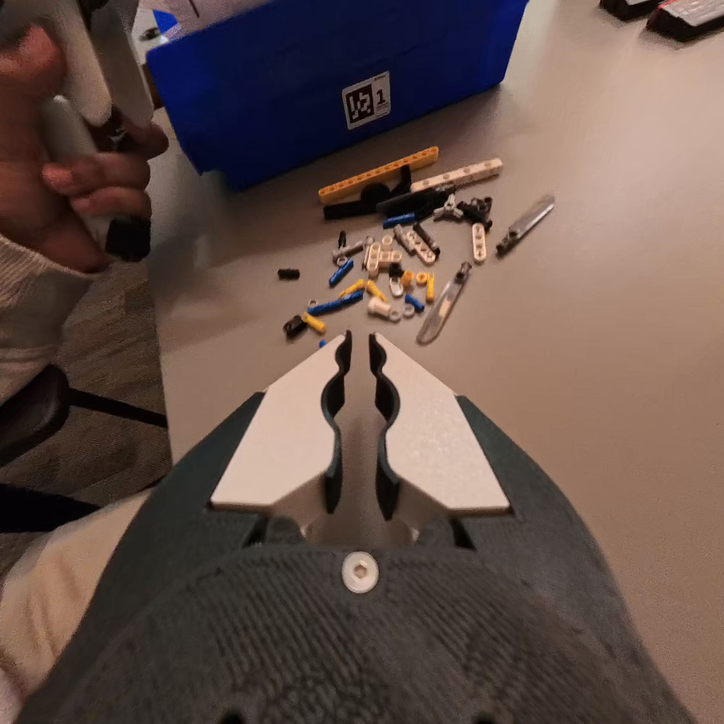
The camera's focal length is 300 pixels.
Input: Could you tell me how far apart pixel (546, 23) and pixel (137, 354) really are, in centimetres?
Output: 133.8 centimetres
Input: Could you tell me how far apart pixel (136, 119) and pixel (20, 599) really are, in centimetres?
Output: 34.3 centimetres
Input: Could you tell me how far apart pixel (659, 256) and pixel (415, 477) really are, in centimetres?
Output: 22.9 centimetres
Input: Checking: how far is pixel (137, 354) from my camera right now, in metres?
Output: 1.121 metres
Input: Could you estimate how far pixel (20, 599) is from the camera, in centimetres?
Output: 22.3 centimetres
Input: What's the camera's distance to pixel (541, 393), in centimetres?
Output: 16.9 centimetres
